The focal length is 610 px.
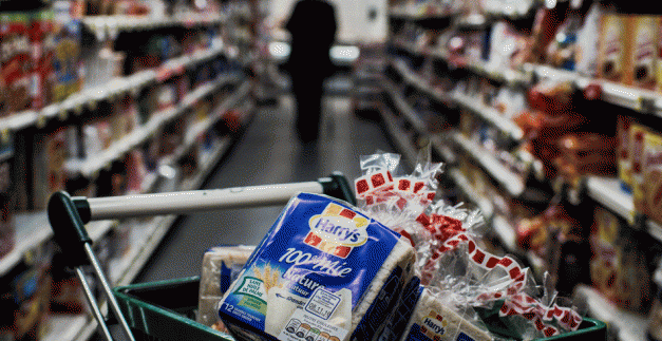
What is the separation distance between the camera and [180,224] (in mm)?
4610

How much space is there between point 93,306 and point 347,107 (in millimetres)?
10058

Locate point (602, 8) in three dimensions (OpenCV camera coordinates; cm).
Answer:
(117, -70, 266)

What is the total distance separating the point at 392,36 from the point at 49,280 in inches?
312

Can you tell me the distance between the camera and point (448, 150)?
5534 mm

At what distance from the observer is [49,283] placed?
8.62 ft

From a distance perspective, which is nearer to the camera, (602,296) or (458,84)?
(602,296)

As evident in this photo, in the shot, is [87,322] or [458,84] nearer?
[87,322]

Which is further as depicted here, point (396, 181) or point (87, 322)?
point (87, 322)

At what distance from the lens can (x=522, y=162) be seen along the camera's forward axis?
3.35 m

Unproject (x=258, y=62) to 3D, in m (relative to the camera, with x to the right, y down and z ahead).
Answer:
(-1.22, -1.80, 10.27)

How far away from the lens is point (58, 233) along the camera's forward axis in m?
1.03

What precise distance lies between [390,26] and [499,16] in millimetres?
5996

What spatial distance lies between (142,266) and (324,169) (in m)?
2.80

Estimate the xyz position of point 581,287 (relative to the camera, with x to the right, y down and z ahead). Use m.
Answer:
(1.07, 0.50, 2.64)

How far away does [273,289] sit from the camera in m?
0.84

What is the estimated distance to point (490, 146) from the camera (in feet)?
14.2

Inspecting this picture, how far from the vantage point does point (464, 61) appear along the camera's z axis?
4812 millimetres

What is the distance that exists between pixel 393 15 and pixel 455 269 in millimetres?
8854

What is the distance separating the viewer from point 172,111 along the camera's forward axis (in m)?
4.89

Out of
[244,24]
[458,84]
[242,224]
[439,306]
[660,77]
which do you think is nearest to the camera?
[439,306]

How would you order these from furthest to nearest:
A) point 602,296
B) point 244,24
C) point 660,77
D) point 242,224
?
point 244,24 → point 242,224 → point 602,296 → point 660,77

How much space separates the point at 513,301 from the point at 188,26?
5123 millimetres
